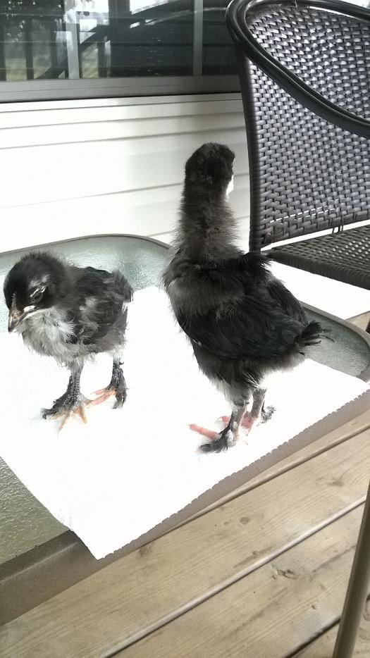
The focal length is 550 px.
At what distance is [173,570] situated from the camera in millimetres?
1287

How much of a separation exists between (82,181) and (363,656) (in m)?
1.41

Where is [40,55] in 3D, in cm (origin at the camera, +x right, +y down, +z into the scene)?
(-40, -77, 155)

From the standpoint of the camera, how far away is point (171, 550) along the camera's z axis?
4.39 ft

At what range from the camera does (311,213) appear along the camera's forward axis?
1.48 metres

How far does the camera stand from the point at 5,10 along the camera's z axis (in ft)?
4.80

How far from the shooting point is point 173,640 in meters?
1.14

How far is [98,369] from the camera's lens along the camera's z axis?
0.97 metres

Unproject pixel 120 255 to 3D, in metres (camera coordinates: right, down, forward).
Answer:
(-0.17, -0.19, 1.42)

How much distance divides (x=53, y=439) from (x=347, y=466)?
113cm

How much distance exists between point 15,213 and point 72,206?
0.59 feet

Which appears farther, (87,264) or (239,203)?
(239,203)

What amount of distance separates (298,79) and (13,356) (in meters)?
0.78

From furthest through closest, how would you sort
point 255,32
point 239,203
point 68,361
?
1. point 239,203
2. point 255,32
3. point 68,361

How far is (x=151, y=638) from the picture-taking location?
115cm

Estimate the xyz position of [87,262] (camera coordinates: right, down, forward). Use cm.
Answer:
(-23, -16, 133)

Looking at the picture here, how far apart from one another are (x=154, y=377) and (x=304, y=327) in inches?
12.6

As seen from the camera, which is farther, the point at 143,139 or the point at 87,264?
the point at 143,139

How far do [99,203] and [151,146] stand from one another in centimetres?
24

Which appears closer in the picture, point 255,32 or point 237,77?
point 255,32

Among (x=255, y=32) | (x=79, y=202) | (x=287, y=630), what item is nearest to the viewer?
(x=287, y=630)

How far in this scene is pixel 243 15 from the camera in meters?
1.33

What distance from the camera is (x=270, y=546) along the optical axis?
1358mm
